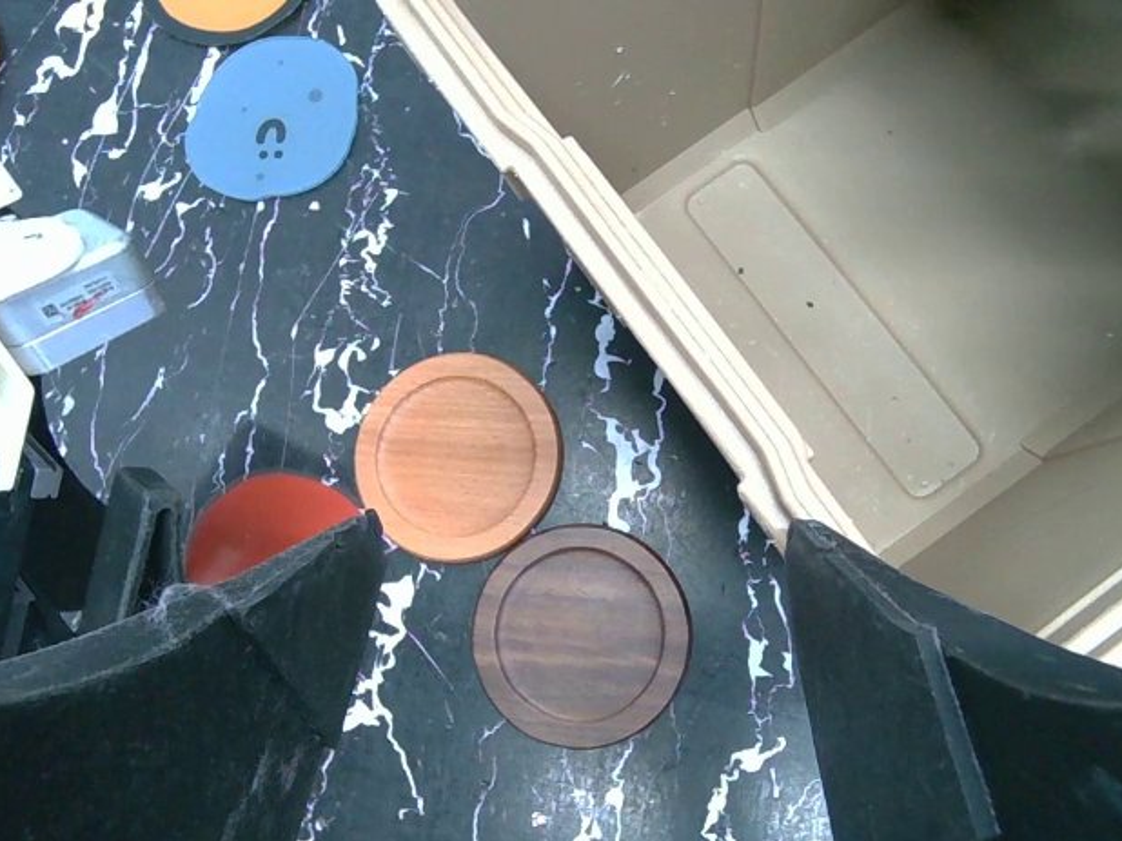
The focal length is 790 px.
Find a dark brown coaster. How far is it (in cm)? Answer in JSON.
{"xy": [583, 636], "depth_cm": 31.9}
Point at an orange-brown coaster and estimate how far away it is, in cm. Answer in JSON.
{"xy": [458, 456], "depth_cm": 33.6}
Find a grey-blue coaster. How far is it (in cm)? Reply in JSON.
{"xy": [273, 120], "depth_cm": 37.6}
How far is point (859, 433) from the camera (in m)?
0.327
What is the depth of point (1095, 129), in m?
0.335
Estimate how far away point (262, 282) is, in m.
0.364
